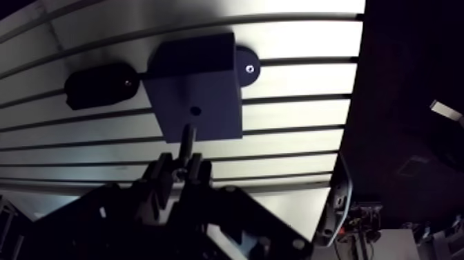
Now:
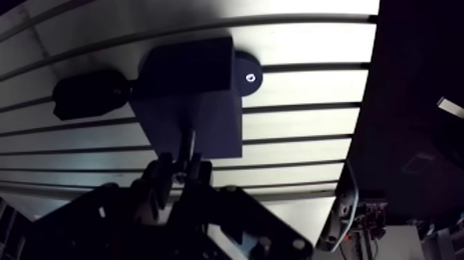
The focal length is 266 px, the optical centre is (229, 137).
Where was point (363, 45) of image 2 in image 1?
[351, 41]
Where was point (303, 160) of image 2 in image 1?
[298, 151]
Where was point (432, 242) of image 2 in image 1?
[428, 245]
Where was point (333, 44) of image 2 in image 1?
[323, 40]
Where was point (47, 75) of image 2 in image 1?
[60, 68]
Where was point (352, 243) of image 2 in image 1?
[348, 245]
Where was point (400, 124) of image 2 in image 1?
[394, 127]
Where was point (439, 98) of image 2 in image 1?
[432, 101]
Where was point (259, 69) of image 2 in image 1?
[257, 61]
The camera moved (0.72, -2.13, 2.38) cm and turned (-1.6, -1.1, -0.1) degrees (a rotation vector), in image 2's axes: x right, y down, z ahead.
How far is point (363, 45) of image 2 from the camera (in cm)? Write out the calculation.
In image 1: (351, 41)
Lens distortion: too large to triangulate
Estimated depth: about 20.9 cm
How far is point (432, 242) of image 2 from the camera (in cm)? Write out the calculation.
In image 1: (428, 245)
Lens distortion: too large to triangulate
Estimated depth: about 292.9 cm
